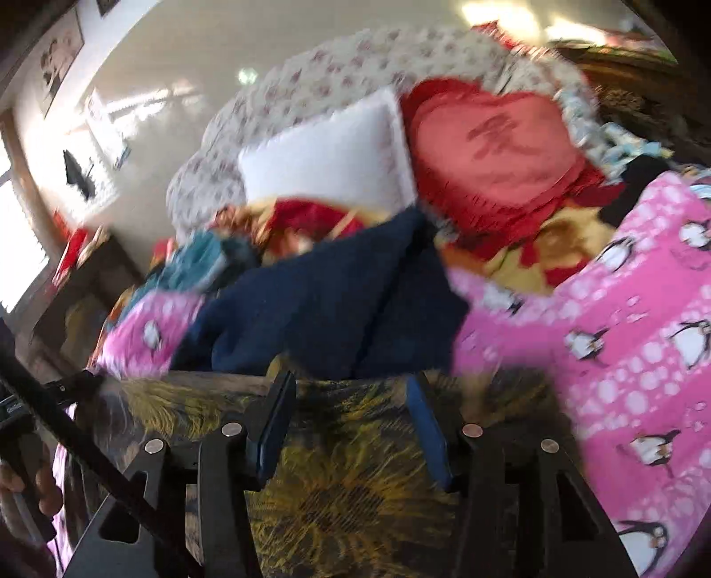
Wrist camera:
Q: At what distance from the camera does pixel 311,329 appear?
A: 19.8cm
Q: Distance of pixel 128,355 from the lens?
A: 30.9cm
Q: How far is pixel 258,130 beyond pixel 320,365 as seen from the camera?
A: 39.7cm
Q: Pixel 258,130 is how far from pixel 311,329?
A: 63.2cm
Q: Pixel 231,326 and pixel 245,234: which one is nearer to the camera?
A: pixel 231,326
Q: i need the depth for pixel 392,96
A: 44.0cm
